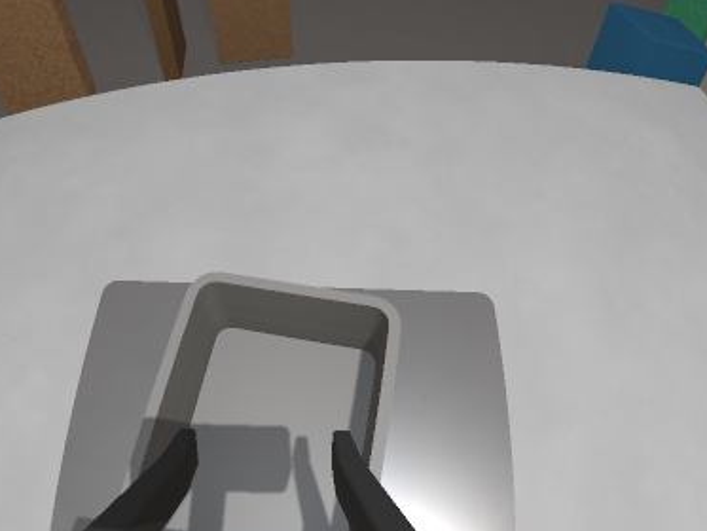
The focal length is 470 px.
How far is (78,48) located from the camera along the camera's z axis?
4.886 feet

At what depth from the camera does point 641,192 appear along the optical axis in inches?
13.92

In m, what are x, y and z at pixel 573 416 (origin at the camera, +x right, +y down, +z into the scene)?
(0.131, 0.086, 0.244)

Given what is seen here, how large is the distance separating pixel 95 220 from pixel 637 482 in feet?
1.30

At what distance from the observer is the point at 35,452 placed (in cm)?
20.3

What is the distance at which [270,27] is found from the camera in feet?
5.59

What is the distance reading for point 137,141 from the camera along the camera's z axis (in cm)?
34.3

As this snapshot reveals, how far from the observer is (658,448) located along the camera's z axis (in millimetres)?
233

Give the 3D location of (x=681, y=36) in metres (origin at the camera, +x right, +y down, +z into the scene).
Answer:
(1.085, -0.729, 1.130)

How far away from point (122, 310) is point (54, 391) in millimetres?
67

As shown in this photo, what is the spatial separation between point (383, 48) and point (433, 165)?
1.83 meters

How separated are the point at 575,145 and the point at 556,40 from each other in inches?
90.55

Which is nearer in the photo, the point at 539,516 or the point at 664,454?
the point at 539,516

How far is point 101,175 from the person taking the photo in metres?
0.32

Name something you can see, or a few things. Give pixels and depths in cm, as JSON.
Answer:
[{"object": "bin", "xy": [268, 440], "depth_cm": 22.2}]

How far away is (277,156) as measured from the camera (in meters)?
0.34
